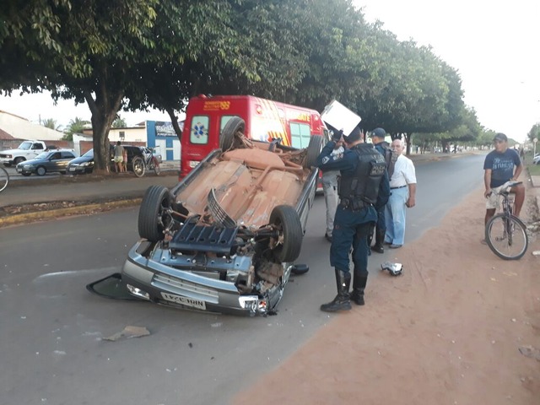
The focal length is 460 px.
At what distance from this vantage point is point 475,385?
322 cm

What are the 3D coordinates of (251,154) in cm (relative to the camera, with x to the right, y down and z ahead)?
(-24, -61, 588)

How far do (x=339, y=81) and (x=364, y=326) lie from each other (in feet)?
53.7

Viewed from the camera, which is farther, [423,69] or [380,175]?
[423,69]

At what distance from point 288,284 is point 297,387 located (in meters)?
2.12

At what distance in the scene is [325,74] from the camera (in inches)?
707

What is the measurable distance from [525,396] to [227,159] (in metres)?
4.03

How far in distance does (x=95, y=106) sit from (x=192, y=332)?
15400mm

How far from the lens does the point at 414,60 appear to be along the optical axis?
26.3 meters

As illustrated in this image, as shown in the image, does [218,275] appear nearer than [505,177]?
Yes

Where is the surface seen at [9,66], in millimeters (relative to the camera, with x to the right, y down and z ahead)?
(-6469, -3386, 11375)

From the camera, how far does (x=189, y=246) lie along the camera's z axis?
4.02 m

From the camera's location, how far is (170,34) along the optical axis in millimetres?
10656

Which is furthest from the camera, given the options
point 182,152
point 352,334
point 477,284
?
point 182,152

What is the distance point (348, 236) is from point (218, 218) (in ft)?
4.17

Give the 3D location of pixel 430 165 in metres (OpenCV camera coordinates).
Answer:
(11.73, -2.68, 33.41)

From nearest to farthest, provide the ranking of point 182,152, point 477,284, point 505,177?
1. point 477,284
2. point 505,177
3. point 182,152

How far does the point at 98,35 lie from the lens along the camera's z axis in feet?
29.2

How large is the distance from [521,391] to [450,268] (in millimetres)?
2973

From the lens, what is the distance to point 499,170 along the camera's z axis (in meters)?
6.82

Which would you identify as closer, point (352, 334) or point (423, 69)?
point (352, 334)

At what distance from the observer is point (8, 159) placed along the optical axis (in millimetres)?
28375

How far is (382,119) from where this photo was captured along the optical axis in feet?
128
